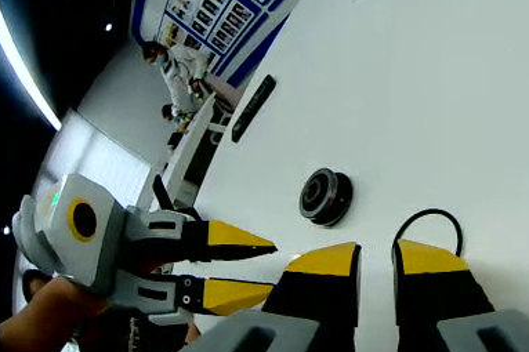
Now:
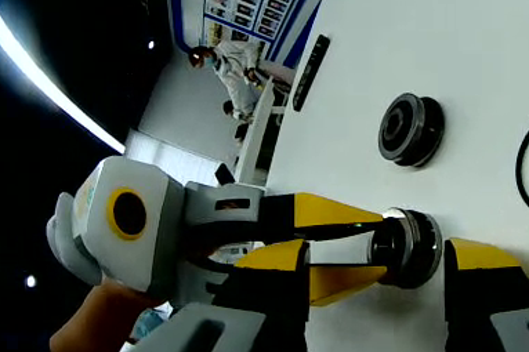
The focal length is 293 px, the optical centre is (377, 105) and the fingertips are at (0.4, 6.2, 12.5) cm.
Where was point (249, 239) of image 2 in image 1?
[180, 258]
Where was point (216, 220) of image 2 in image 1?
[148, 237]
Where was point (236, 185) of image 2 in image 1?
[167, 211]
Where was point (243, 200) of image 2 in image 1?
[171, 223]
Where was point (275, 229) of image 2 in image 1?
[194, 247]
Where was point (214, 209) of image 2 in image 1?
[148, 228]
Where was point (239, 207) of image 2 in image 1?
[167, 228]
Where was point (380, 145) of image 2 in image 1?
[300, 205]
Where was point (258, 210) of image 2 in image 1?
[182, 231]
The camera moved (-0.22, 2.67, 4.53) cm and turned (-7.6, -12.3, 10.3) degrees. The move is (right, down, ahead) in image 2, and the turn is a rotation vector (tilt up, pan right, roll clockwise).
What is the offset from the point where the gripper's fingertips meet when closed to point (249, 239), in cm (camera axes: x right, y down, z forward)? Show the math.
Match in image 1: (180, 258)
Lens distortion: too large to triangulate
Estimated depth: about 14.1 cm
Right of the camera: about -7.2 cm
Down from the camera: about 7.5 cm
Offset = (right, down, depth) - fingertips = (-7.2, 7.5, 14.1) - (0.4, 6.2, 12.5) = (-7.6, 1.3, 1.6) cm
Would closing now pinch that exact spot? no
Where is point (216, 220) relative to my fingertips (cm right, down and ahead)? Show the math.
Match in image 1: (148, 237)
Lens distortion: too large to triangulate
Estimated depth: about 13.9 cm
Right of the camera: about -9.2 cm
Down from the camera: about 6.5 cm
Offset = (right, down, depth) - fingertips = (-9.2, 6.5, 13.9) - (0.4, 6.2, 12.5) = (-9.6, 0.3, 1.4) cm
Would closing now pinch that exact spot? no
